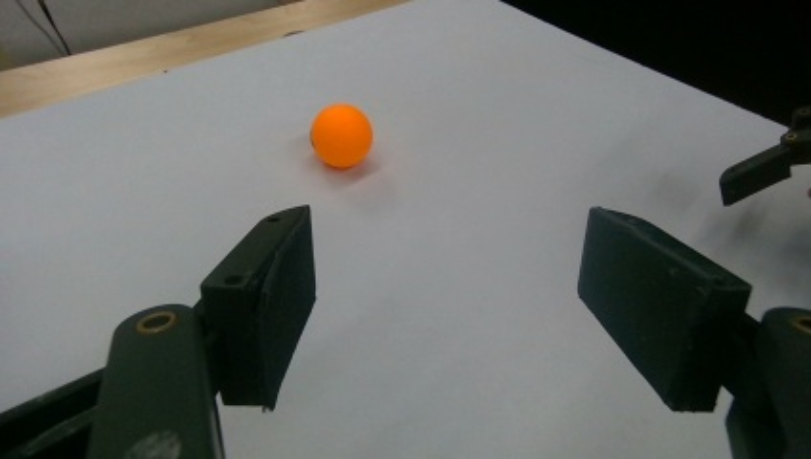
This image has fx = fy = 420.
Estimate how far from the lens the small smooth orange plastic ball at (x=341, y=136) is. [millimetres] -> Its depth is about 257 millimetres.
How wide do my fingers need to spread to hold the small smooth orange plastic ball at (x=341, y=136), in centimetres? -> Looks like 3.8 centimetres.
